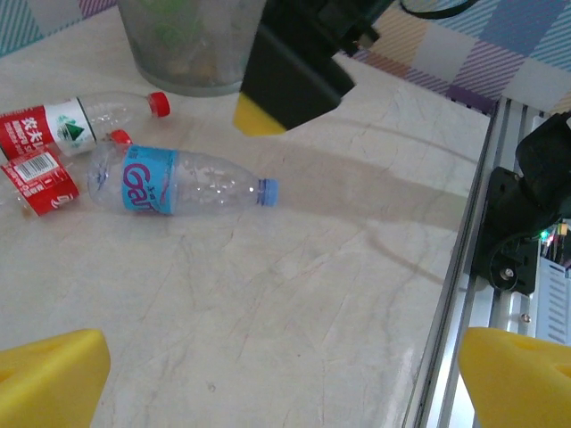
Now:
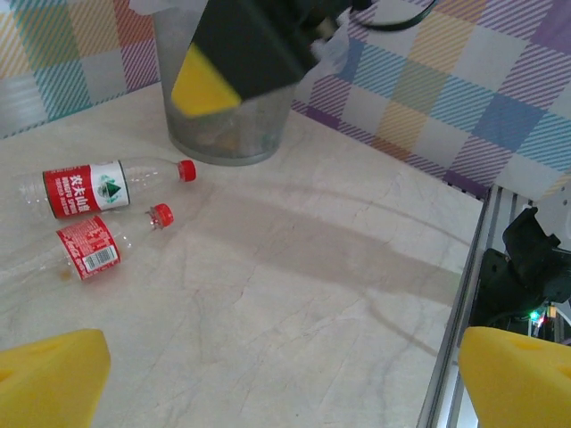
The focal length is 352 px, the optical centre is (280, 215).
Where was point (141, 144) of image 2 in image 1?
[105, 78]
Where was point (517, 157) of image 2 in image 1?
[530, 62]
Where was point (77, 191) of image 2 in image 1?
[33, 136]
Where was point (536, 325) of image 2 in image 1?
[545, 244]
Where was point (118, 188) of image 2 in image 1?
[81, 130]
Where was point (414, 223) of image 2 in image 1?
[415, 145]
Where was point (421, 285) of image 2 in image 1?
[425, 212]
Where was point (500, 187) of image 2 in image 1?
[508, 99]
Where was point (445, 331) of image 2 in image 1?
[451, 257]
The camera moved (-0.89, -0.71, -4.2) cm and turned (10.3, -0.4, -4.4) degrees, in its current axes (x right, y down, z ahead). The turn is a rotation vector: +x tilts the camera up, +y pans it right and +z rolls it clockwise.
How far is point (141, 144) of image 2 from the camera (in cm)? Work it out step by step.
In image 1: (105, 78)
Lens distortion: small
With the camera's turn undone = (105, 78) rotated by (-10.3, 0.4, 4.4) degrees = (125, 135)
Parallax in x = 125 - 141 = -16 px
Pixels from centre = 125 - 280 = -155 px
Depth = (focal length * move right - pixels from centre * move ahead) / parallax = (352 * (-0.89) - (-155) * (-4.2)) / (-16) = (-313.28 - 651) / (-16) = -964.28 / (-16) = 60.3 cm
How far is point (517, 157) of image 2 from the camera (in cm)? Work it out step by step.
In image 1: (530, 62)
Lens distortion: small
With the camera's turn undone = (530, 62) rotated by (-10.3, 0.4, 4.4) degrees = (528, 150)
Parallax in x = 528 - 517 = 11 px
Pixels from centre = 528 - 280 = 248 px
Depth = (focal length * move right - pixels from centre * move ahead) / parallax = (352 * (-0.89) - 248 * (-4.2)) / 11 = (-313.28 - (-1041.6)) / 11 = 728.32 / 11 = 66.2 cm
